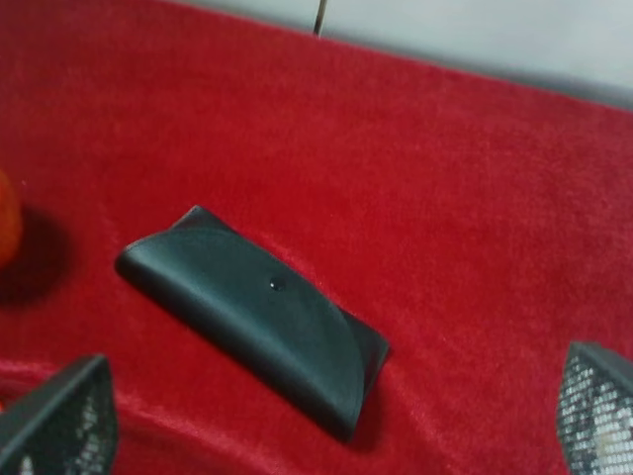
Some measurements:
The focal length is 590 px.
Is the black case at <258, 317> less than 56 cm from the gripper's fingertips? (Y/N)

Y

